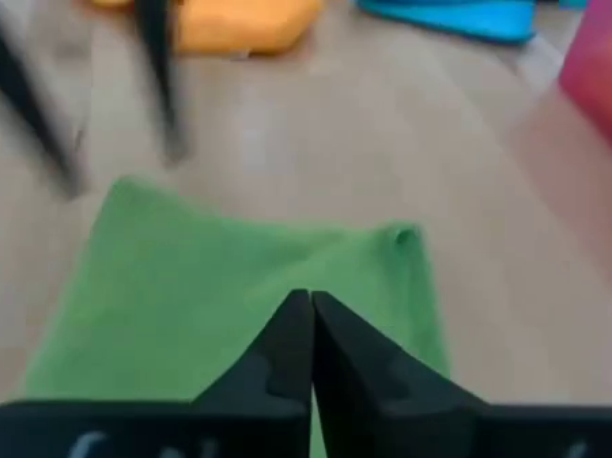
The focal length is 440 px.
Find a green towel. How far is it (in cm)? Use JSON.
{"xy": [188, 273], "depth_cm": 19.0}
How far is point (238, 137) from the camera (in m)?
0.251
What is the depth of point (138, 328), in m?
0.174
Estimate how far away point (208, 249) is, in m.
0.198
